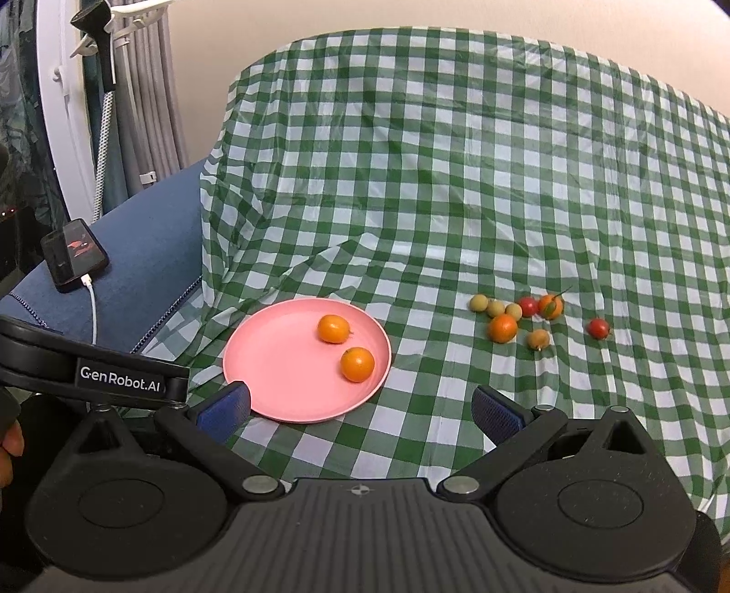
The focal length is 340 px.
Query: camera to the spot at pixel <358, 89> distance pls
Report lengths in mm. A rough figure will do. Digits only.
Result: 603
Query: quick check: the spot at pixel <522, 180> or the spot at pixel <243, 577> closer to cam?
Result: spot at pixel <243, 577>
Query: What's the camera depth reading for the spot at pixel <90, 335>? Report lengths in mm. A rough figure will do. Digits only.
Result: 289
